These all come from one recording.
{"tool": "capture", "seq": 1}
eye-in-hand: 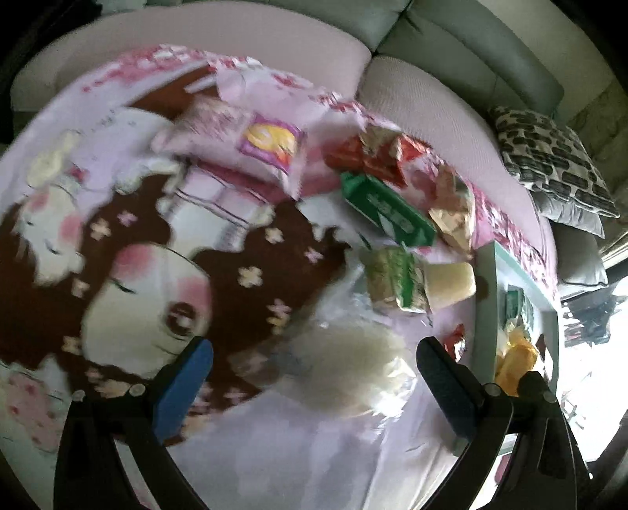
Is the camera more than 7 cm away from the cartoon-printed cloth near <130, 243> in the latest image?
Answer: Yes
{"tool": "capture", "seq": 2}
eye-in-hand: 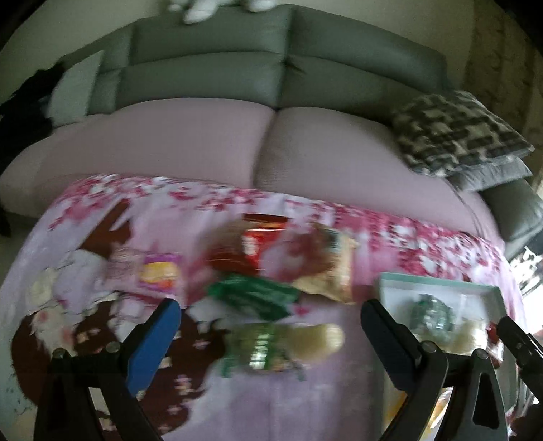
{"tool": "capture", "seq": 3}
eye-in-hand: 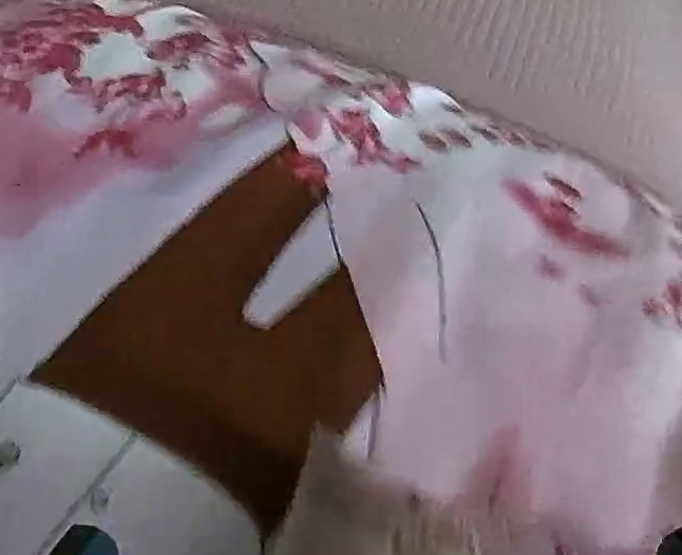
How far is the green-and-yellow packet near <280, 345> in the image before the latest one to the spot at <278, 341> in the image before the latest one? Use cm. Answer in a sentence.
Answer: The direct distance between the green-and-yellow packet near <280, 345> in the image before the latest one and the spot at <278, 341> in the image before the latest one works out to 0.4 cm.
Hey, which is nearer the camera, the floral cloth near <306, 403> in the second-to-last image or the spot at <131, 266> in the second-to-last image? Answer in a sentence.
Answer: Measured from the camera, the closer of the floral cloth near <306, 403> in the second-to-last image and the spot at <131, 266> in the second-to-last image is the floral cloth near <306, 403> in the second-to-last image.
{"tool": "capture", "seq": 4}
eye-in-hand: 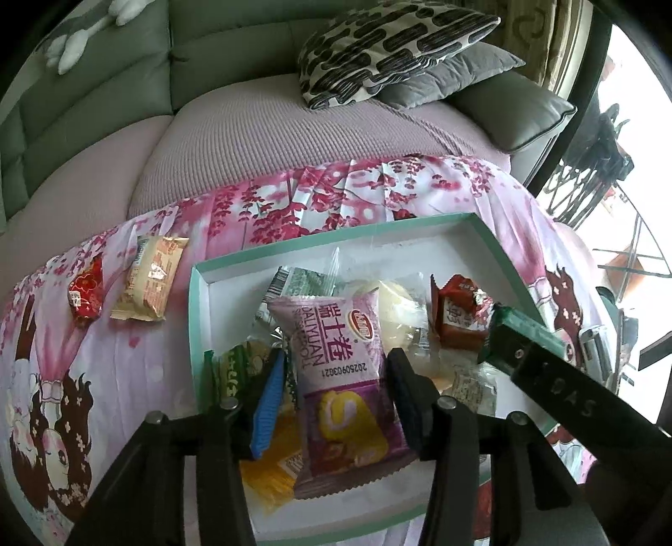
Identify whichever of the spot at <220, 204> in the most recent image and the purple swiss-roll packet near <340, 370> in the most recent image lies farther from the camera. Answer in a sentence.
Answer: Comparing how far the spot at <220, 204> in the most recent image and the purple swiss-roll packet near <340, 370> in the most recent image are from the camera, the farther is the spot at <220, 204> in the most recent image.
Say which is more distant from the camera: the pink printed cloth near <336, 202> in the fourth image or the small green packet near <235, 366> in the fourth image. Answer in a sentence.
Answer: Of the two, the pink printed cloth near <336, 202> in the fourth image and the small green packet near <235, 366> in the fourth image, the farther is the pink printed cloth.
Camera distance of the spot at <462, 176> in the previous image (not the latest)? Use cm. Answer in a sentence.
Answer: In camera coordinates, the spot at <462, 176> in the previous image (not the latest) has a depth of 23.5 cm.
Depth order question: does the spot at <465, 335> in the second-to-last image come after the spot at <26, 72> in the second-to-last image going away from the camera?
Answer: No
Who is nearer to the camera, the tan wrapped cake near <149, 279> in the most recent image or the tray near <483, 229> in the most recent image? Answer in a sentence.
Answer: From the camera's viewpoint, the closer of the tan wrapped cake near <149, 279> in the most recent image and the tray near <483, 229> in the most recent image is the tan wrapped cake.
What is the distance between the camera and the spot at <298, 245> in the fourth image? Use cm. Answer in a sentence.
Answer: The spot at <298, 245> in the fourth image is at a depth of 22.5 cm.
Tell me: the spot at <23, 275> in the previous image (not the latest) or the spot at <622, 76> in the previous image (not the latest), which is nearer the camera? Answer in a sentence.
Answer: In the comparison between the spot at <23, 275> in the previous image (not the latest) and the spot at <622, 76> in the previous image (not the latest), the closer to the camera is the spot at <23, 275> in the previous image (not the latest).
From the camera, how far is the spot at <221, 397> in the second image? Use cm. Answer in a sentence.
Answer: The z-distance from the camera to the spot at <221, 397> in the second image is 14.8 cm.
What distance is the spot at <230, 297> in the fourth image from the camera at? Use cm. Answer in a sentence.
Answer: By my estimate, the spot at <230, 297> in the fourth image is 22.0 cm from the camera.
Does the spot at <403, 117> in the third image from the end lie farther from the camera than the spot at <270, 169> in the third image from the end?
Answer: Yes
